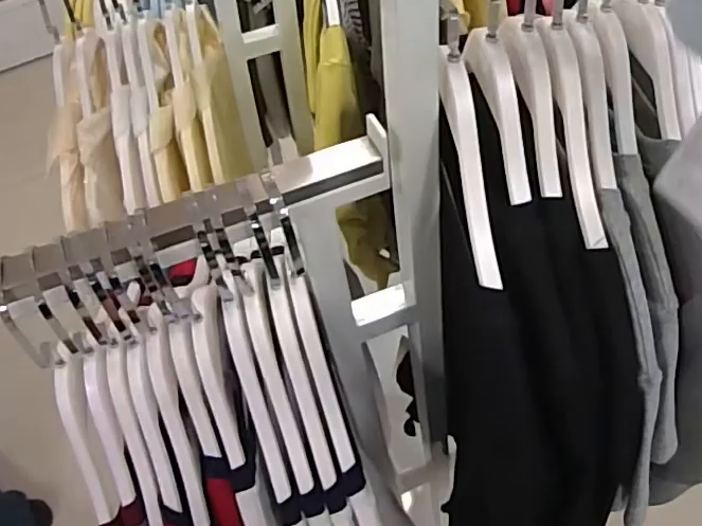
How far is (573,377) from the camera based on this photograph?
0.350m

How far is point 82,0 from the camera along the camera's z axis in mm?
736

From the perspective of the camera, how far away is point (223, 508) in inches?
17.55

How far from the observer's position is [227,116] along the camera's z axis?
2.879ft

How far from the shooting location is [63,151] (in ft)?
2.326
